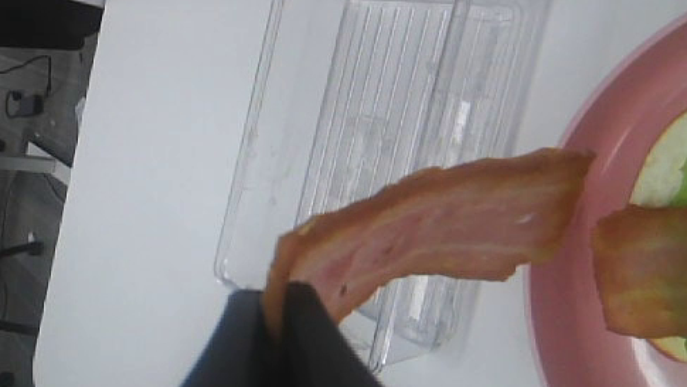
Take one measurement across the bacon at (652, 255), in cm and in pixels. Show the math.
Real span ≈ 4.4 cm
Endpoints: (652, 207), (652, 336)
Span in pixels = 336 − 207 = 129 px
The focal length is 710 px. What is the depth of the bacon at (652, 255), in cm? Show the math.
Depth = focal length × real span / span in pixels = 710 × 4.4 / 129 = 24.2 cm
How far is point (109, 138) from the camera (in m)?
0.66
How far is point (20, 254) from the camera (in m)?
2.74
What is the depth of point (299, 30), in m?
0.46
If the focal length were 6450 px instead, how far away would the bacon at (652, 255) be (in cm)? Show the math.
Depth = focal length × real span / span in pixels = 6450 × 4.4 / 129 = 220.0 cm
